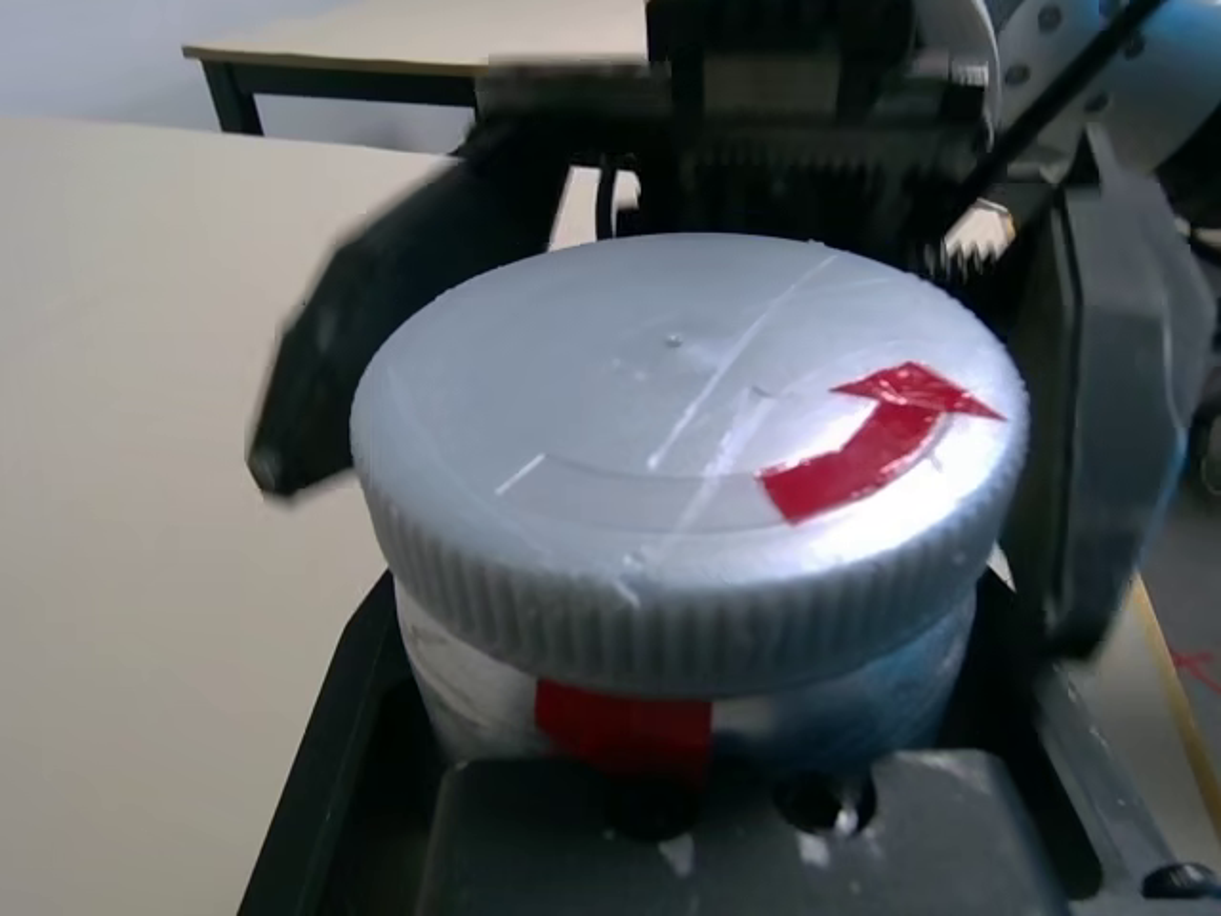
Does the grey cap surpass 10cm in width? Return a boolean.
false
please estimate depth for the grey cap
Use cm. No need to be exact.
6cm
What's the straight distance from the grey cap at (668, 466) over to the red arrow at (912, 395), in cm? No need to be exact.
2cm
